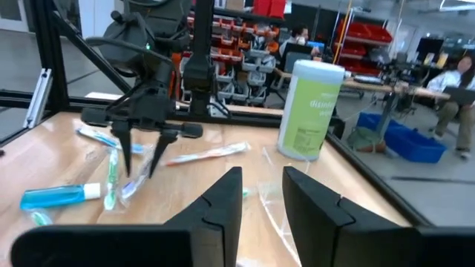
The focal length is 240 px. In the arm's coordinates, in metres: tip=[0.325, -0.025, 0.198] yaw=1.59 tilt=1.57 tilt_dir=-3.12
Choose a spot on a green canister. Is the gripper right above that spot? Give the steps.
Green canister: pixel (310, 109)
Spot straight below the gripper: below the image
Gap right in the image ≈ 0.148 m
Gap up in the image ≈ 0.398 m
Image right, in the arm's axes = (cos(yaw), sin(yaw)) = (cos(1.59), sin(1.59)) = (-0.019, 1.000)
Image up, in the arm's axes = (-sin(yaw), cos(yaw)) = (-1.000, -0.019)
Move = gap right × image right + gap up × image up = 0.148 × (-0.019, 1.000) + 0.398 × (-1.000, -0.019) = (-0.401, 0.140) m
Target = tip + move = (0.325, -0.025) + (-0.401, 0.140) = (-0.076, 0.115) m
Distance to move = √((-0.401)² + 0.140²) = 0.425 m
Lined up (within 0.02 m)? 0.425 ≥ 0.02, so no
